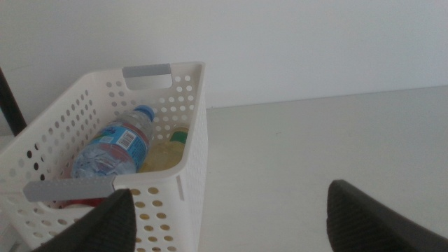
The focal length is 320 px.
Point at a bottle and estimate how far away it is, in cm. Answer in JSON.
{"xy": [113, 156], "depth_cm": 36.8}
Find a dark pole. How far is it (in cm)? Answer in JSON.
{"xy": [8, 104], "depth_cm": 40.5}
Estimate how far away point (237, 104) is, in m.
0.660
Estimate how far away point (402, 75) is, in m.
0.620
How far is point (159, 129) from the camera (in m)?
0.529
